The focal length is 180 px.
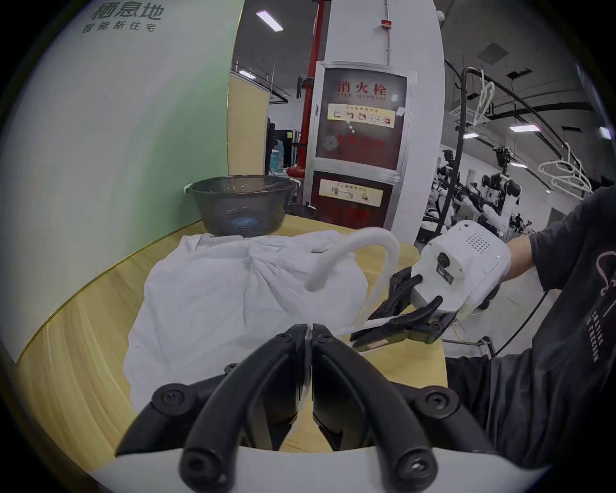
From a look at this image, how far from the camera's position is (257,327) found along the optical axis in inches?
10.16

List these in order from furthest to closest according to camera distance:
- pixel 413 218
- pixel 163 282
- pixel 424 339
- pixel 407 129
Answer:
pixel 413 218
pixel 407 129
pixel 163 282
pixel 424 339

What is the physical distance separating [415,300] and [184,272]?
41.8 centimetres

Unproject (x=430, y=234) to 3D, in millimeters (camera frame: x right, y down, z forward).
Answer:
(1880, -201, 2398)

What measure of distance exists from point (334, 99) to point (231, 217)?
1.106 metres

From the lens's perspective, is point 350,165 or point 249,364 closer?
point 249,364

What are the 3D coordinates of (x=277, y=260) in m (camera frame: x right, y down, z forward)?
(-0.066, 0.028, 0.393)

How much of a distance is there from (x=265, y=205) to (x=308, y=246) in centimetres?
17.0

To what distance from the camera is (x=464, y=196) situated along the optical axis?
1289mm

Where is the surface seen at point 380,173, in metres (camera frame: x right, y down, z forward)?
(0.484, -0.493, 1.100)

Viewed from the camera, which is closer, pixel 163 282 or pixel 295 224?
pixel 163 282

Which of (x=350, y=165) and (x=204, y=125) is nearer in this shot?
(x=204, y=125)

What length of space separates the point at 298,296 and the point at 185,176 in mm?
572

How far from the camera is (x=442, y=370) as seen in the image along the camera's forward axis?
0.643 ft

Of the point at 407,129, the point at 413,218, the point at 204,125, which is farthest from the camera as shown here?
the point at 413,218

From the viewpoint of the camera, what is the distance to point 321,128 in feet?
3.553

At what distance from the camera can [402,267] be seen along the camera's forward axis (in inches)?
18.29

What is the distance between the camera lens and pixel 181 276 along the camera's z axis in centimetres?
32.2

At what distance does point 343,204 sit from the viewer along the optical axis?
1282 mm

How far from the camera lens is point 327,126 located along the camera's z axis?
1.067 meters

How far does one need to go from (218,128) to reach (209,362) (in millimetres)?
793

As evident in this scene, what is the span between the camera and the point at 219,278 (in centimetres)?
34.3

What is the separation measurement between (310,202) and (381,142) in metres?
0.677
